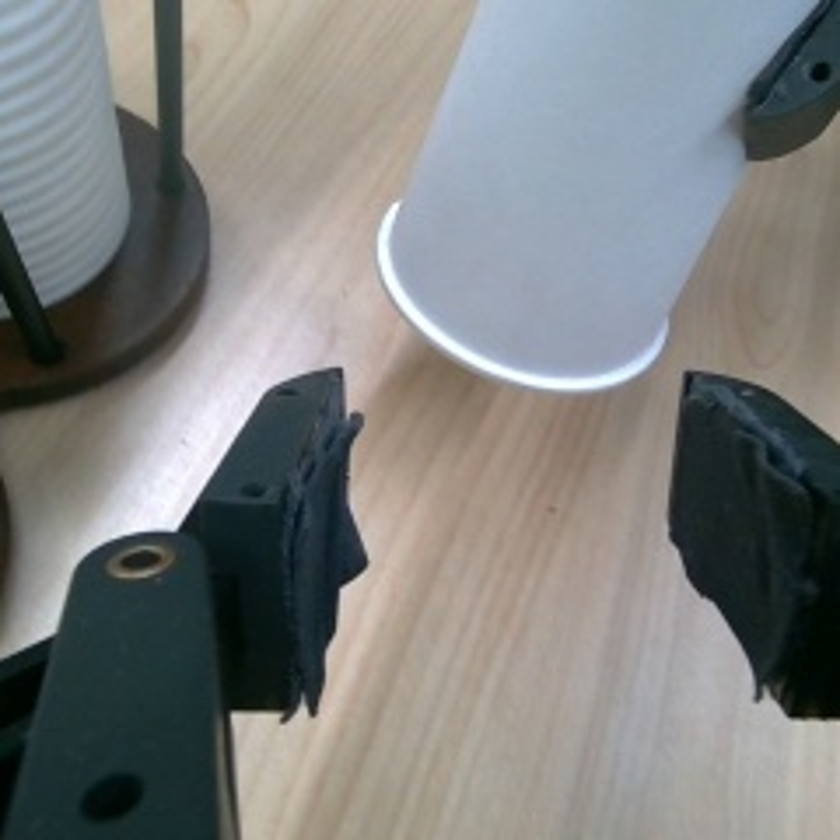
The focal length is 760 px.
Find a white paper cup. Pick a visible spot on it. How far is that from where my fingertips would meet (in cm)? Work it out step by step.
Where the fingertips would meet: at (506, 463), depth: about 11.2 cm
White paper cup: at (547, 225), depth: about 15.1 cm
Ahead = object depth - fingertip depth = 15.1 - 11.2 = 3.9 cm
Right of the fingertips: about 1.2 cm
Down from the fingertips: about -4.5 cm
Distance = sqrt(ahead^2 + right^2 + down^2) = sqrt(3.9^2 + 1.2^2 + (-4.5)^2) = 6.1 cm
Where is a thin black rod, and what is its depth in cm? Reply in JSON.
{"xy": [19, 292], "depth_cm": 16.0}
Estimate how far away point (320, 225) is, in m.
0.24
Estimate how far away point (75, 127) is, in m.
0.17
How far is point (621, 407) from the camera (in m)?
0.23
